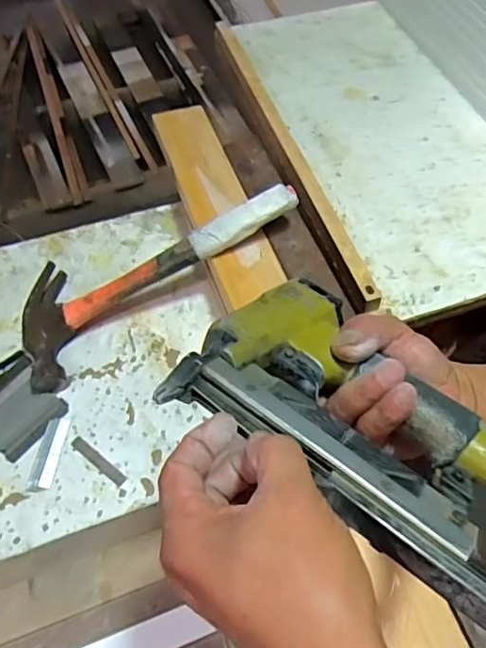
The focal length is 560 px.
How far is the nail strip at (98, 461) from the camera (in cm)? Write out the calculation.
Edge pixels: (73, 439), (123, 483)
True span parallel to the image plane ≈ 5.9 cm
Span in pixels = √((123 - 73)² + (483 - 439)²) = 67 px
Depth = focal length × true span / span in pixels = 560 × 5.9 / 67 = 49.3 cm
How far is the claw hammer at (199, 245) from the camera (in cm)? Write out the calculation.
Edge pixels: (31, 389), (291, 187)
True span parallel to the image plane ≈ 32.0 cm
Span in pixels = √((291 - 31)² + (389 - 187)²) = 329 px
Depth = focal length × true span / span in pixels = 560 × 32.0 / 329 = 54.5 cm
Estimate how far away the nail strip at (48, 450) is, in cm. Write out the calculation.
Edge pixels: (60, 418), (36, 492)
True span parallel to the image plane ≈ 7.0 cm
Span in pixels = √((60 - 36)² + (492 - 418)²) = 78 px
Depth = focal length × true span / span in pixels = 560 × 7.0 / 78 = 50.3 cm
